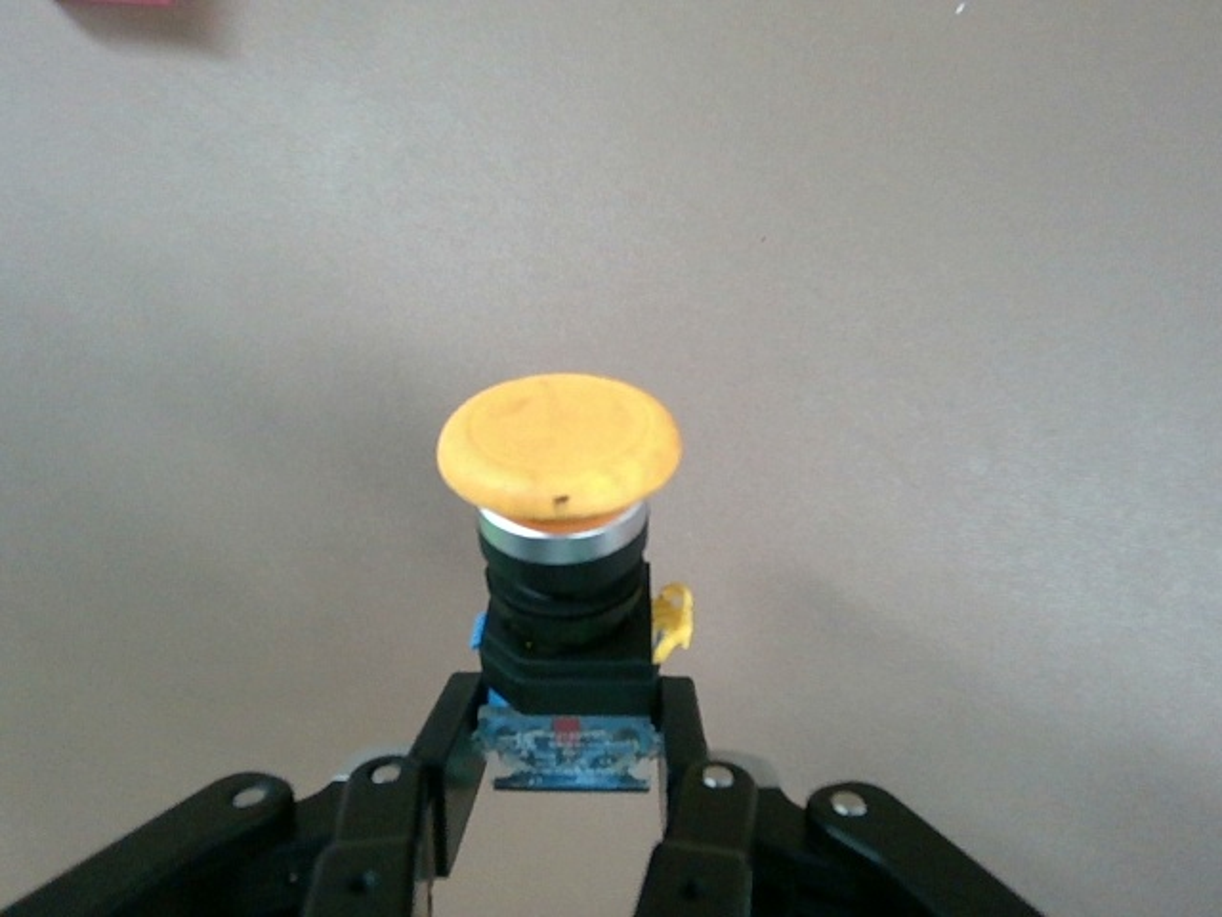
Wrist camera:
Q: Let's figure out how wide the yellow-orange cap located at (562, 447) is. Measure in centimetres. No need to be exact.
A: About 4 cm
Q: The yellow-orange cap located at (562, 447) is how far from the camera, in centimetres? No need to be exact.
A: About 11 cm
